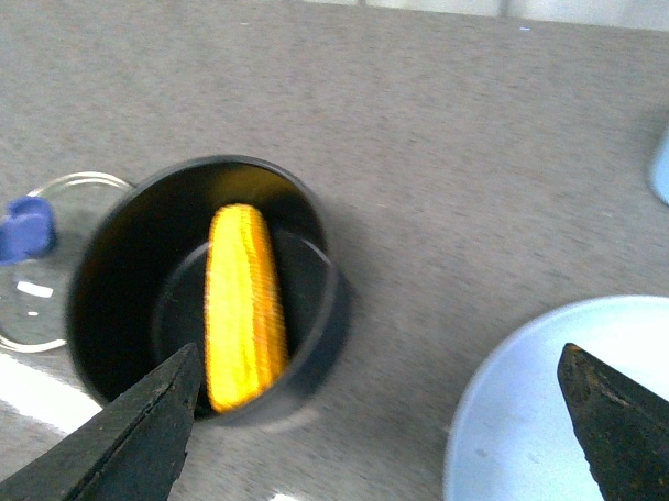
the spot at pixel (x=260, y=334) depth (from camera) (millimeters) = 278
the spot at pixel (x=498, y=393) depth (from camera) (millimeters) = 253
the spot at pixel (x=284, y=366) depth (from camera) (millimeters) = 287
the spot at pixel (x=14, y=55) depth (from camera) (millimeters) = 551
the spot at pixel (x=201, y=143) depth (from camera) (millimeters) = 417
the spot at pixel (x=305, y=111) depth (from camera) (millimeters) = 406
